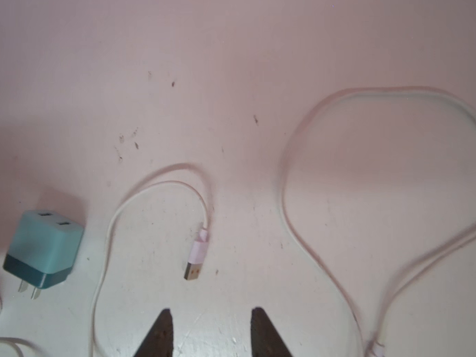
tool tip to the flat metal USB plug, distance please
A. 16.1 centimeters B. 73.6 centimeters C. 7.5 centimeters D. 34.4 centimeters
C. 7.5 centimeters
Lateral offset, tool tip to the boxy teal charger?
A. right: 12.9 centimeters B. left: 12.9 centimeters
B. left: 12.9 centimeters
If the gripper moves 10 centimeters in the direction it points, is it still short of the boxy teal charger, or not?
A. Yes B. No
B. No
